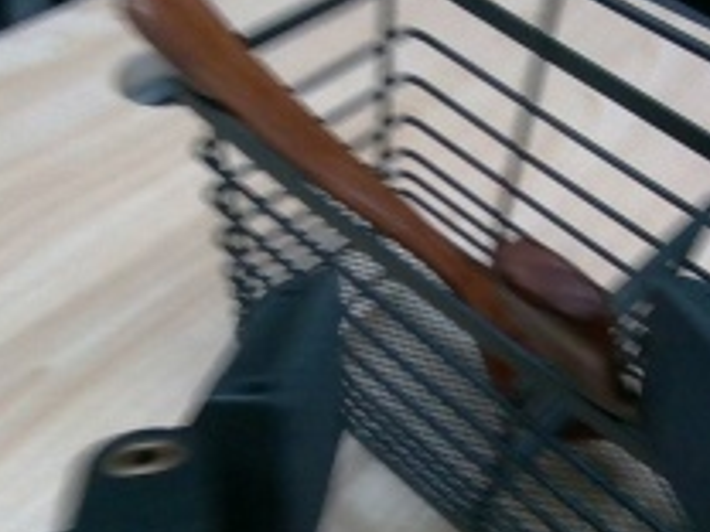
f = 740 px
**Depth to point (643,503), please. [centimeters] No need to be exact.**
24 centimeters.

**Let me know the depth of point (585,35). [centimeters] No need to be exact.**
42 centimeters.

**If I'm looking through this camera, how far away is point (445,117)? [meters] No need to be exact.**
0.37 meters.

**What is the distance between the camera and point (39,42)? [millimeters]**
406 millimeters.

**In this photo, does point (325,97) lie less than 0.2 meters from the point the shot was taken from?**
No.

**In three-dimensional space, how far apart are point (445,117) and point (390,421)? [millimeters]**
174 millimeters.

